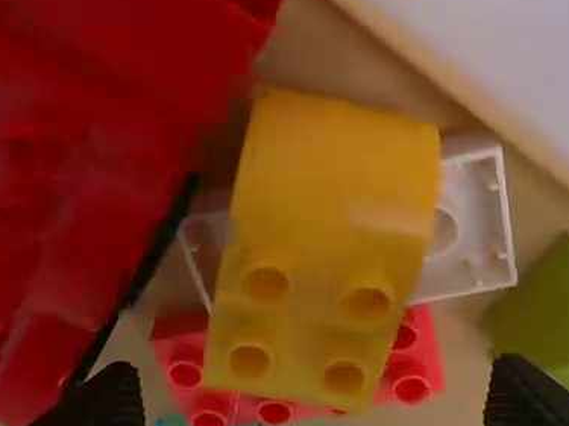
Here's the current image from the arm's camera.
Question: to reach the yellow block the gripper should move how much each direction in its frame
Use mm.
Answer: right: 2 mm; up: 28 mm; forward: 9 mm

